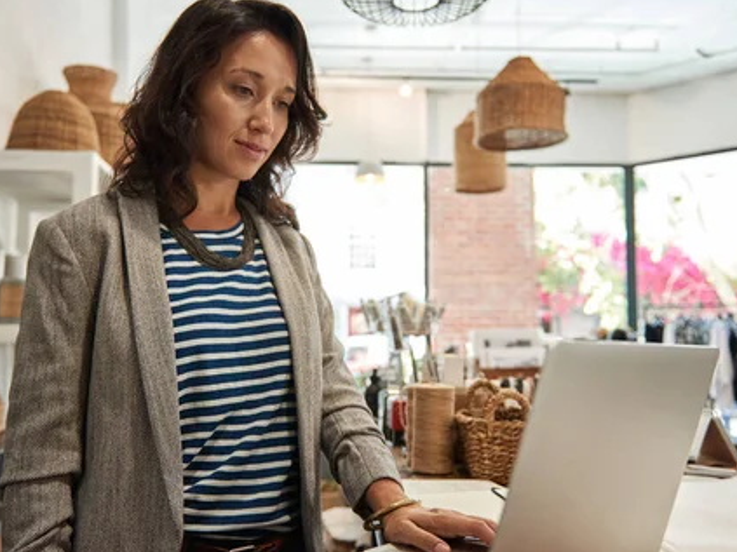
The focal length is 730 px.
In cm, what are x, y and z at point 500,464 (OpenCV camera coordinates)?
(27, 38, 147)

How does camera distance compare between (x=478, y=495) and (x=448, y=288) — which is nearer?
(x=478, y=495)

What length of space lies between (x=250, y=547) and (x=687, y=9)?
5.60 metres

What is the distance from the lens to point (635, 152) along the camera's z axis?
23.4ft

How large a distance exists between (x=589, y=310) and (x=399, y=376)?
5096 millimetres

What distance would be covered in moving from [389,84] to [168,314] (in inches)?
243

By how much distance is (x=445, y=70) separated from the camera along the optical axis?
6595 mm

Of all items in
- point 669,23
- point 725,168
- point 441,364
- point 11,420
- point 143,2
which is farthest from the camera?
point 725,168

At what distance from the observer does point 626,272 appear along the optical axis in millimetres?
7095

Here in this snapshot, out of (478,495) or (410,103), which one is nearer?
(478,495)

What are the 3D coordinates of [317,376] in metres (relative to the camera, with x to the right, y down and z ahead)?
(-0.08, 0.16, 1.12)

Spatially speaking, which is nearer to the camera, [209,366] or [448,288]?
[209,366]

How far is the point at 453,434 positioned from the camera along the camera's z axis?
1.61 metres

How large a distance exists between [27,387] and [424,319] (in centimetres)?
155

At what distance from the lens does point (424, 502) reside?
47.0 inches

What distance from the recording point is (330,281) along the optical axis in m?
6.89

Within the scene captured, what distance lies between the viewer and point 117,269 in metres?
1.00

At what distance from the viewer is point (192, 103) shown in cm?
114

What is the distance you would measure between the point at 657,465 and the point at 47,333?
2.47ft

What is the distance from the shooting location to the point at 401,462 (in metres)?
1.73

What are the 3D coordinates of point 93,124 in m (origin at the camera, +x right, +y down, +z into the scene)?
(-0.89, -0.49, 2.35)

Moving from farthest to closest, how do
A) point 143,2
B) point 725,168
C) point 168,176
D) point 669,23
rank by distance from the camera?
point 725,168, point 669,23, point 143,2, point 168,176

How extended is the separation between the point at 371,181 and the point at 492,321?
6.41 feet
